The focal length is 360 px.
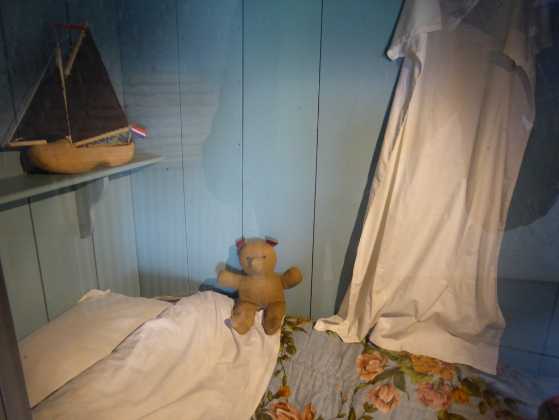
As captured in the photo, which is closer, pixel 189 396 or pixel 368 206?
pixel 189 396

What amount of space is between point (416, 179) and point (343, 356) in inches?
22.2

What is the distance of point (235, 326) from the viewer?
41.7 inches

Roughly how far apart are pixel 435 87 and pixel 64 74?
0.89 metres

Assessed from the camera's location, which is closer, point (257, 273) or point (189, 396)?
point (189, 396)

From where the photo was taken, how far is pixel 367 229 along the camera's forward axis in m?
1.06

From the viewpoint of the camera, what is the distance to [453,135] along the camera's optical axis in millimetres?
950

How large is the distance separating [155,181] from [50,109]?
15.7 inches

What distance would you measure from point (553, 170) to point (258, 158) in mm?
781

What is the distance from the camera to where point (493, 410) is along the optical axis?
0.89 meters

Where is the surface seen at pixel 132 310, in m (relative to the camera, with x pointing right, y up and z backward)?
(-0.42, -0.28, -1.02)

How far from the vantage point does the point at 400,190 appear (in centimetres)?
101

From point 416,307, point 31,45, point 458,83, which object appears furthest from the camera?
point 416,307

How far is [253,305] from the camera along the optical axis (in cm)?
114

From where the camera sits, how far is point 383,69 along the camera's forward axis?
3.23ft

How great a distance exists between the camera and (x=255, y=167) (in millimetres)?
1123

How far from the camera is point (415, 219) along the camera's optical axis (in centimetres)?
102

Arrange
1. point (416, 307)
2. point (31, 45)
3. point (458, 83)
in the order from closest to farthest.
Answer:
point (31, 45) < point (458, 83) < point (416, 307)

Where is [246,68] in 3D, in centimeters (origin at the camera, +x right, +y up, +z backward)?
(-10, 41, -104)

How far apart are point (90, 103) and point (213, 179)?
40 centimetres

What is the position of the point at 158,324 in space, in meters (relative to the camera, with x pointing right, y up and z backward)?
(-0.32, -0.30, -0.95)

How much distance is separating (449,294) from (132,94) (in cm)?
109

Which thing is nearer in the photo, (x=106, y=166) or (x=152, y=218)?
(x=106, y=166)
